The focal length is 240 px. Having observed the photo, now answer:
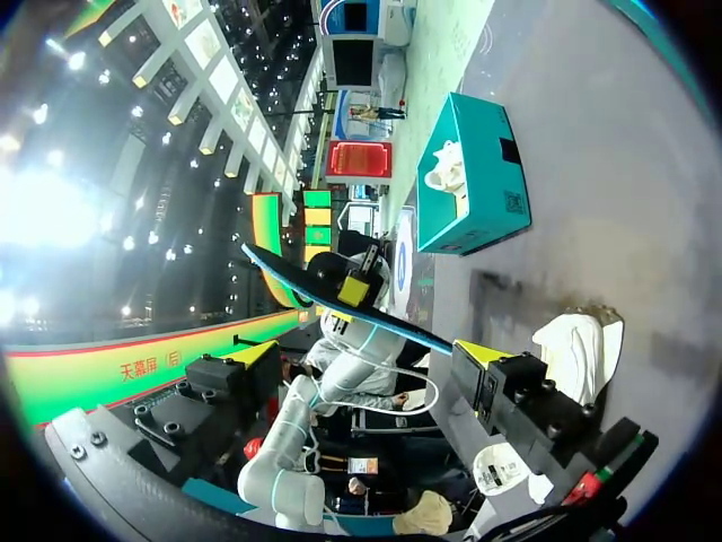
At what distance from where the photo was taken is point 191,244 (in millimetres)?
5193

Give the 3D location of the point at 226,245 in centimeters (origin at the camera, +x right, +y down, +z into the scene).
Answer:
(-436.3, -44.0, 655.0)

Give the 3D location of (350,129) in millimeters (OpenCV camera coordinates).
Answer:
(-553, -4539, 7453)

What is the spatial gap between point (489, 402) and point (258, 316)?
349.18 inches

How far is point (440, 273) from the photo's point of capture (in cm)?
91.2

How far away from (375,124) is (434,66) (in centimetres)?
473.0

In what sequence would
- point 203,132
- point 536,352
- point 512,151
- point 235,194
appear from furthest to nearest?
point 235,194 → point 203,132 → point 512,151 → point 536,352

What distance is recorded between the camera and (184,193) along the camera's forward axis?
4.738m

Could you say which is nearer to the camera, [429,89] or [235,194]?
[429,89]

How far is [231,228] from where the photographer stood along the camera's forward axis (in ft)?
22.014

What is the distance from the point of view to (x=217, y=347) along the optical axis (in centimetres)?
560.7

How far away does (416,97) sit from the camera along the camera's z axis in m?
4.243

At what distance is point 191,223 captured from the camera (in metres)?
5.118

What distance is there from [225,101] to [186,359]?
287.01 inches

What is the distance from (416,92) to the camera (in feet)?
13.751

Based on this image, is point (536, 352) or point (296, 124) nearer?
point (536, 352)

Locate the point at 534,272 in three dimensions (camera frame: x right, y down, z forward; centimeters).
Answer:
(30.3, 2.4, 35.4)

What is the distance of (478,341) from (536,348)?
23.3 centimetres

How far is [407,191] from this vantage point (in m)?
5.340

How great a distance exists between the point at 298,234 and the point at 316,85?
6.356 meters

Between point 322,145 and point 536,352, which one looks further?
point 322,145

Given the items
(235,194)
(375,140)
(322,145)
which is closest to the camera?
(235,194)

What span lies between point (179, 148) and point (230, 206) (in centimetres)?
261.1
